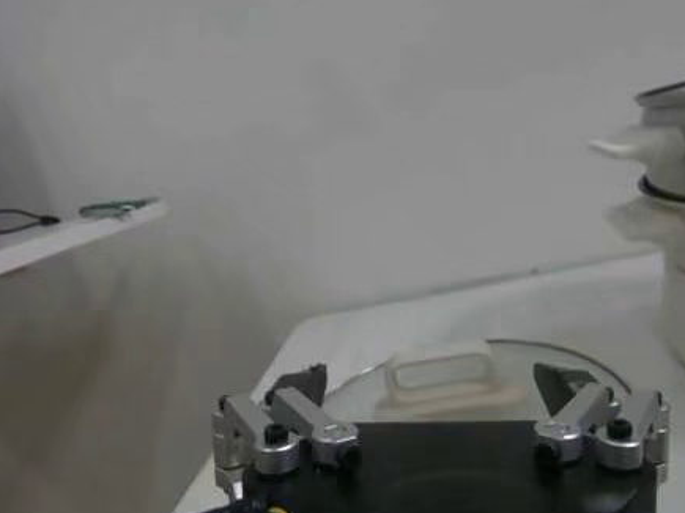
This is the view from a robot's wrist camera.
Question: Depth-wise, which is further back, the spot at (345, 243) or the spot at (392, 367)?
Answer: spot at (345, 243)

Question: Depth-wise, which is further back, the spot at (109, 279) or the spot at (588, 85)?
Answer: spot at (109, 279)

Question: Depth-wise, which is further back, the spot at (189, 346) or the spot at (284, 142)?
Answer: spot at (189, 346)

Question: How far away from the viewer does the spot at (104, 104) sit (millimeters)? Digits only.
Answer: 770

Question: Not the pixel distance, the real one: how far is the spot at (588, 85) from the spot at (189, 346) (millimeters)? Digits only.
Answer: 692

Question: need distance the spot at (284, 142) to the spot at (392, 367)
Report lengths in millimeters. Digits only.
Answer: 416

